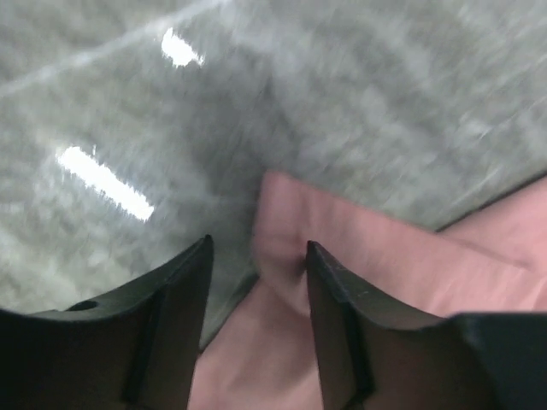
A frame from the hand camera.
Where's the pink cloth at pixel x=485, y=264 relative to the claw, left or right? Tell me briefly.
=> My answer: right.
How far must I push the gripper forward so the fingertips line up with the pink cloth? Use cm. Tell me briefly.
=> 1 cm or so.
